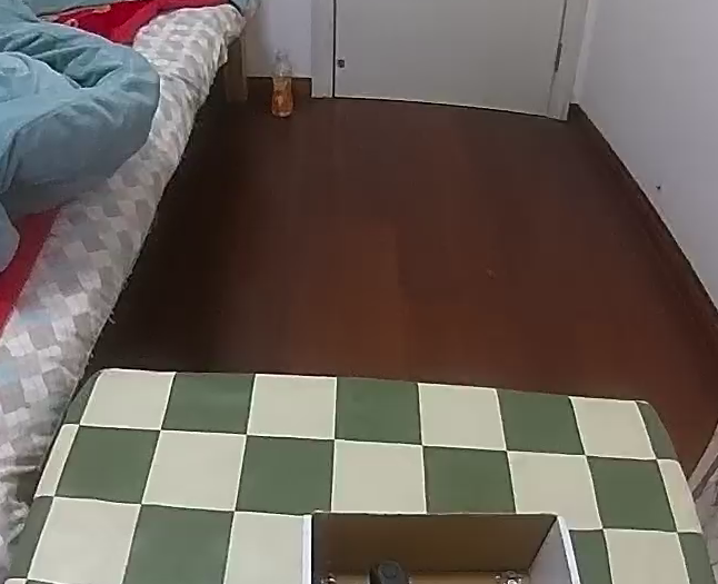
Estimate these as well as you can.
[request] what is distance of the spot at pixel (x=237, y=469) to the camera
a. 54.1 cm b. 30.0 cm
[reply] a. 54.1 cm
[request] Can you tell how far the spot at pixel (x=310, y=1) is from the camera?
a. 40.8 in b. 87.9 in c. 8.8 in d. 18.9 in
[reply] b. 87.9 in
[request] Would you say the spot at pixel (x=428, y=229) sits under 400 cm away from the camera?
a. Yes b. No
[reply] a. Yes
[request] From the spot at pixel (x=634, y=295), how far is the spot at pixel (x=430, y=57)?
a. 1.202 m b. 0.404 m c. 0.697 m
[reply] a. 1.202 m
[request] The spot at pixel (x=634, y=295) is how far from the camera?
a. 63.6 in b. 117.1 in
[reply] a. 63.6 in
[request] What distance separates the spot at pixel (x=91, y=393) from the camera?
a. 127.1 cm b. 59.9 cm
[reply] b. 59.9 cm
